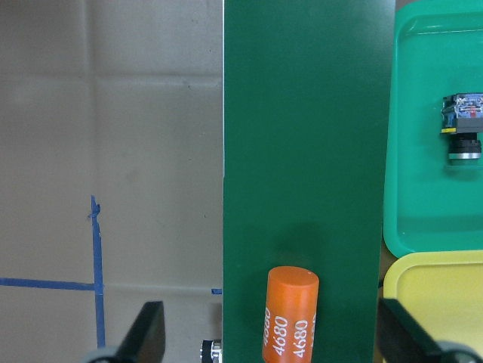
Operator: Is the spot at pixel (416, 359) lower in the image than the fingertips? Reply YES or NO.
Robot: YES
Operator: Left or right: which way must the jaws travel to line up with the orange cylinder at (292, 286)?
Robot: right
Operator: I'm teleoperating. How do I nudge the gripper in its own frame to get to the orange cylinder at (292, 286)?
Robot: right: 28mm; down: 41mm; forward: 127mm
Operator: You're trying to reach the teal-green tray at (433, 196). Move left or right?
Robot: right
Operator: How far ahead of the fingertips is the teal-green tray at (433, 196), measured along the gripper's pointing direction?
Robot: approximately 227mm
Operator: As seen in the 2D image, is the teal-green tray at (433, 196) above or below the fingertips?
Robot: above
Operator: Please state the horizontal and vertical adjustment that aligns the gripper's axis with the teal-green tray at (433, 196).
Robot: right: 198mm; up: 21mm
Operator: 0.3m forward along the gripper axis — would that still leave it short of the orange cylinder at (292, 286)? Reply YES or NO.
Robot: NO
